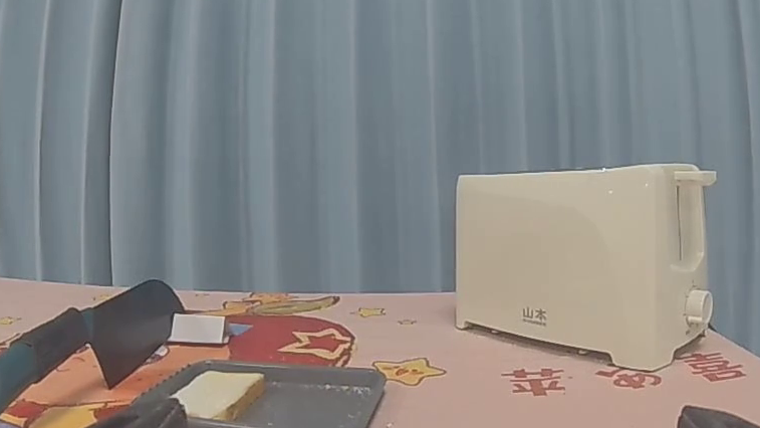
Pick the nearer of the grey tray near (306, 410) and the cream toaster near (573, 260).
The grey tray
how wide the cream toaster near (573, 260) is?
0.149 m
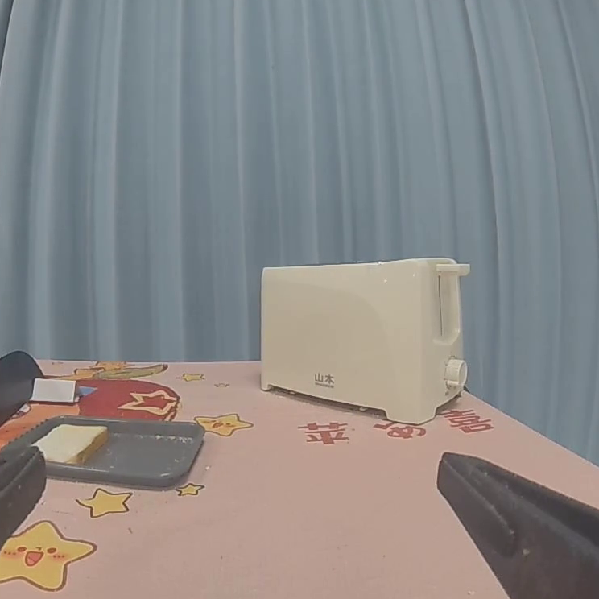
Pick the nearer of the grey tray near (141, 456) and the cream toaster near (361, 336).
The grey tray
